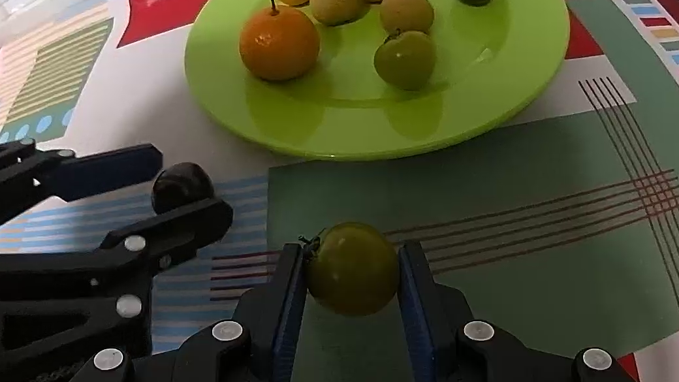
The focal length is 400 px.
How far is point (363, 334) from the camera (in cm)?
13.1
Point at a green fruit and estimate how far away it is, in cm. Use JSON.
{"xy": [354, 270], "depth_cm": 10.5}
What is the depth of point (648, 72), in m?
0.177
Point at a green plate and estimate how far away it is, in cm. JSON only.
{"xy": [499, 52], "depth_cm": 18.5}
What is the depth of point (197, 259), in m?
0.158
